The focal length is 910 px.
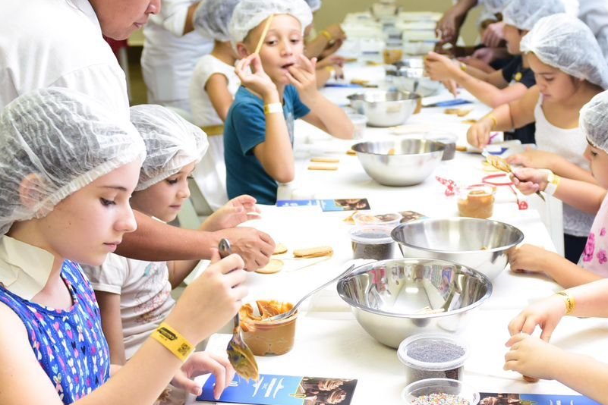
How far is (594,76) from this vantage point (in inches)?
117

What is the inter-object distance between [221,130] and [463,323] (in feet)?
7.26

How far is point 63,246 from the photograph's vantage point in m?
1.50

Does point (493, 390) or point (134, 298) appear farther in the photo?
point (134, 298)

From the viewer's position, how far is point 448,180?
9.34 ft

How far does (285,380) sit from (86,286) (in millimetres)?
405

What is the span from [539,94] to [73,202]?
2.34 meters

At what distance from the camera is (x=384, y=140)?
3.06 m

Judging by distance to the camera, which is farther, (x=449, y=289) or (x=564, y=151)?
(x=564, y=151)

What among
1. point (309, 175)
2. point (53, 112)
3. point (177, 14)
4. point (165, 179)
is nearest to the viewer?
point (53, 112)

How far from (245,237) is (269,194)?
3.10 ft

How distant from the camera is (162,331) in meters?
1.41

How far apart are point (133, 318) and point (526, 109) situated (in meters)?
1.80

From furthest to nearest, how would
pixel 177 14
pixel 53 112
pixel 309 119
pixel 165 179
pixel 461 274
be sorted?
pixel 177 14 > pixel 309 119 > pixel 165 179 > pixel 461 274 > pixel 53 112

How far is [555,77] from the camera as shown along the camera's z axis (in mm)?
2993

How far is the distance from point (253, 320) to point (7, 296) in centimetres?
45

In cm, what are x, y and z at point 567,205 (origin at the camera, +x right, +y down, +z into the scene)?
(90, 1, 305)

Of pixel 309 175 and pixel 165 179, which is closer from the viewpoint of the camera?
pixel 165 179

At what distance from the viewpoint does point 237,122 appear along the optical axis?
2974mm

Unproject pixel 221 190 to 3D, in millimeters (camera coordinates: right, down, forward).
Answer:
(-336, -51, 3790)

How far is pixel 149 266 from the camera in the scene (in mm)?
2469

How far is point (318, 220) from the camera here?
2519 millimetres

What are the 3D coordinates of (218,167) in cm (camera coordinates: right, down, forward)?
(-35, -14, 376)
